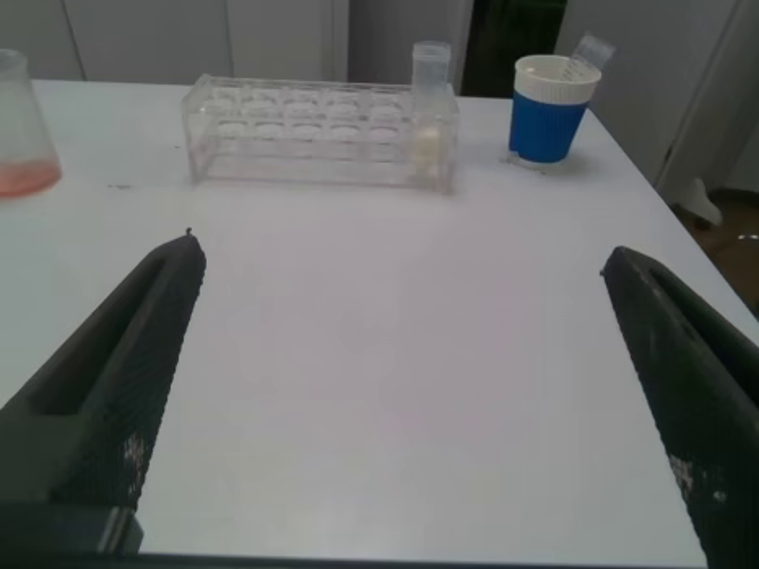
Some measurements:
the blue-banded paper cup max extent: 102 millimeters
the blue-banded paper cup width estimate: 65 millimeters
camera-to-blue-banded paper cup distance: 462 millimeters
